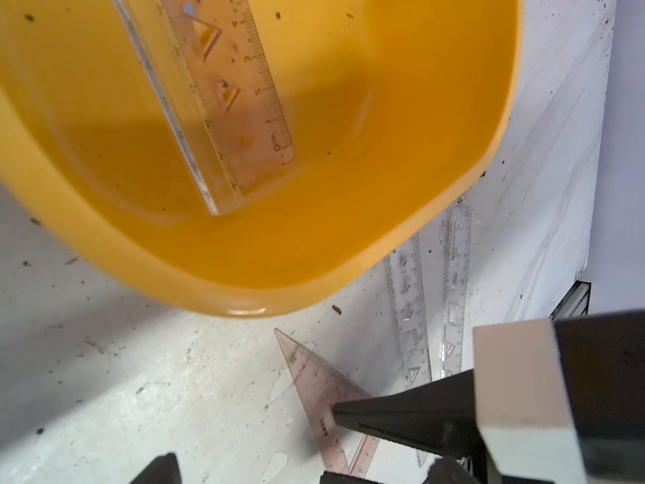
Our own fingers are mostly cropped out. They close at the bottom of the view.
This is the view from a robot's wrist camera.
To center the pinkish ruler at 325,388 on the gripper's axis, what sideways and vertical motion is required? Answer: right by 0.4 inches, down by 1.7 inches
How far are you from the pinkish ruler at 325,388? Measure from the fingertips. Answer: approx 3.6 inches
